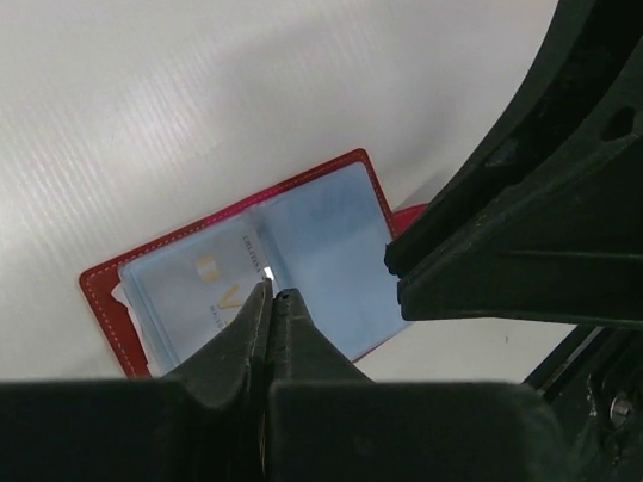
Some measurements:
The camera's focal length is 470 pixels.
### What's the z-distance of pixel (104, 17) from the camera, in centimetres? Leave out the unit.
19.3

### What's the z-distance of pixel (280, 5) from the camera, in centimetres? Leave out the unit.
23.5

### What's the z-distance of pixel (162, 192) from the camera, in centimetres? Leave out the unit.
20.5

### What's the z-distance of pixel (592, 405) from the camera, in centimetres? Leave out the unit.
36.8

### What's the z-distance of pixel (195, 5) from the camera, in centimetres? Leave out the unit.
21.3

